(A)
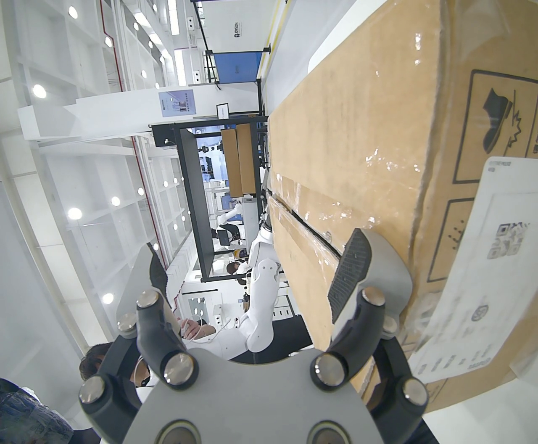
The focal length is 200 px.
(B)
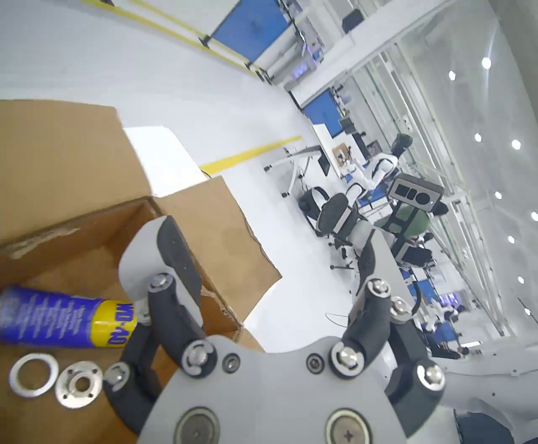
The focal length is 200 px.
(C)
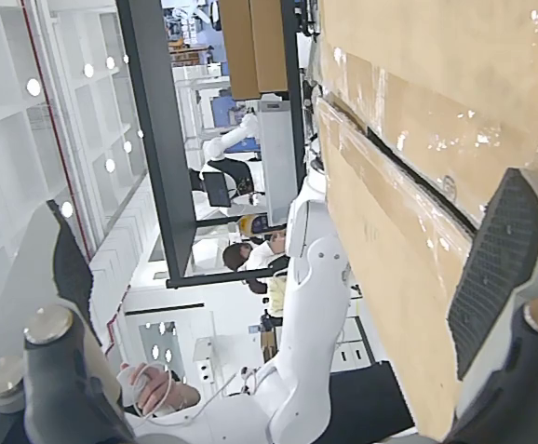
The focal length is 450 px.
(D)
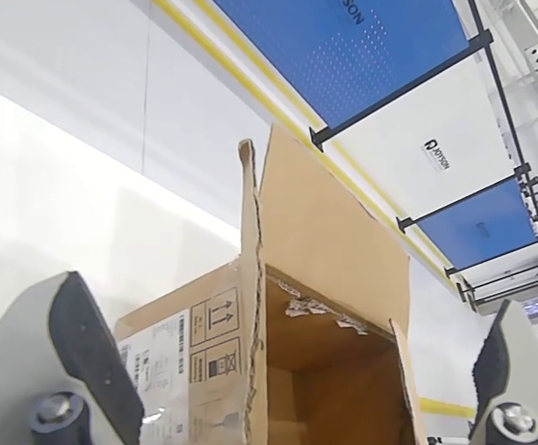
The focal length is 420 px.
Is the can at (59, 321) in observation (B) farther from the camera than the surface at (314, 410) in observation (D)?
no
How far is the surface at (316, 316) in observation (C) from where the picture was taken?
56.2 centimetres
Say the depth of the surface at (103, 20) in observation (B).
137.3 centimetres
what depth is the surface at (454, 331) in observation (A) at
8.8 centimetres
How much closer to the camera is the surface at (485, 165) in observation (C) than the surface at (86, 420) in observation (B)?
11.3 centimetres
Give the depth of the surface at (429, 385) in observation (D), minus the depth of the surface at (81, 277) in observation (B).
264.3 centimetres
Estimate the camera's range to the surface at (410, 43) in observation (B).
546.1 centimetres
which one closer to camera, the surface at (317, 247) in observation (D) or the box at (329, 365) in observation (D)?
the surface at (317, 247) in observation (D)
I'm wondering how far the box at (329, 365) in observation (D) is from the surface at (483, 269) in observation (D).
513.6 centimetres
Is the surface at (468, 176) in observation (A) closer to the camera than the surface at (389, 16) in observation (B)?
yes
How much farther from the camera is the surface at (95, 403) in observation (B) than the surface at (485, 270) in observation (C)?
16.0 centimetres
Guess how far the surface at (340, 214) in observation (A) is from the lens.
12.7 centimetres
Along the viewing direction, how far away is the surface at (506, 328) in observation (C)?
7.3 centimetres
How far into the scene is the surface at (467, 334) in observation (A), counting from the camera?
9.1 centimetres
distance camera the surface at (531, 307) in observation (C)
7.1 centimetres
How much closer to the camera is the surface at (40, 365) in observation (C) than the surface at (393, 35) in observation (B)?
454.7 centimetres
